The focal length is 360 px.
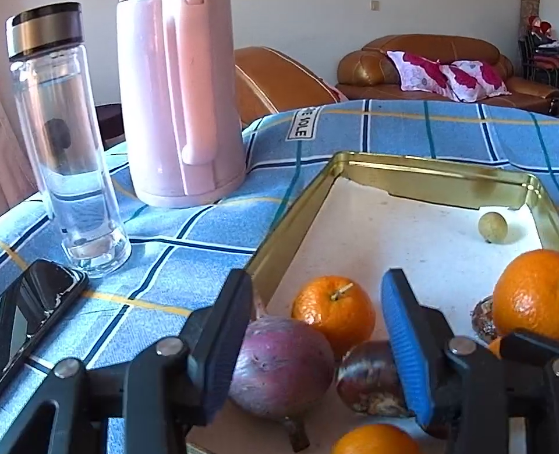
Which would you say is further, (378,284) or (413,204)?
(413,204)

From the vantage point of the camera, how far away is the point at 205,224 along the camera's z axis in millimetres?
320

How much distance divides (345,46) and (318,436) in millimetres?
2841

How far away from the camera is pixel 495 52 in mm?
2737

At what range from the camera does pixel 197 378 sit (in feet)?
0.249

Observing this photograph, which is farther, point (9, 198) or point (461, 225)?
point (9, 198)

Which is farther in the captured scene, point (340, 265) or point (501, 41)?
point (501, 41)

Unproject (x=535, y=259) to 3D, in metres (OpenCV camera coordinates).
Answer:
(0.096, 0.015, 0.110)

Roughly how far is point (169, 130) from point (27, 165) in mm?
2158

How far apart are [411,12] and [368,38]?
0.548 m

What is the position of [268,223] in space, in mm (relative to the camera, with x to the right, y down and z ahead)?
(-10, -3, 313)

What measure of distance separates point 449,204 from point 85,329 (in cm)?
32.3

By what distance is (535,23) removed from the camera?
8.827 feet

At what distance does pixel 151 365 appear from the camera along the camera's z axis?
0.075m

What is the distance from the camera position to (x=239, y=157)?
1.302ft

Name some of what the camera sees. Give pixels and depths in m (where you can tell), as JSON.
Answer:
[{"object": "dark brown fruit", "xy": [370, 379], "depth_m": 0.129}, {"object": "black phone", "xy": [11, 335]}, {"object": "small green fruit", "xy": [493, 226], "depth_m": 0.247}, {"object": "pink kettle", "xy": [180, 94], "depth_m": 0.268}, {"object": "gold tin tray", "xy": [434, 172], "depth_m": 0.300}, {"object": "purple fruit", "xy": [282, 367], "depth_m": 0.134}]

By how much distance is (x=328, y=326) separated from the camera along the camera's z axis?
6.64 inches

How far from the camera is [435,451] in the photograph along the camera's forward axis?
5.03 inches
